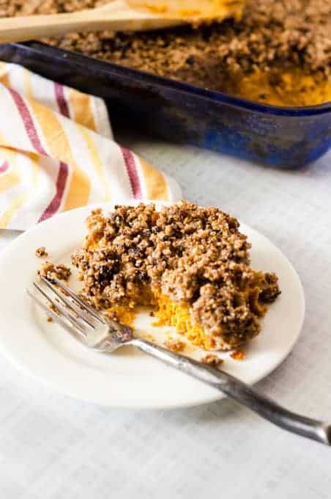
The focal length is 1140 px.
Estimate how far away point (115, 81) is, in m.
0.814
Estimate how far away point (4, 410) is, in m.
0.621
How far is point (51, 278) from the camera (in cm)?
66.4
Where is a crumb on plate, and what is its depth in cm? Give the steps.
Position in the image: (54, 271)
Endpoints: (39, 269), (70, 274)
Apparent span = sqrt((70 - 39)^2 + (274 - 269)^2) = 31 px
Actual span: about 1.9 cm
Distance = focal length * actual span / apparent span = 1140 * 1.9 / 31 = 69.9 cm
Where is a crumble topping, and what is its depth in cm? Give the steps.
Position in the image: (176, 266)
Endpoints: (87, 238), (274, 298)
Apparent span = sqrt((274 - 87)^2 + (298 - 238)^2) = 196 px
Actual span: about 11.2 cm
Distance = focal length * actual span / apparent span = 1140 * 11.2 / 196 = 65.1 cm
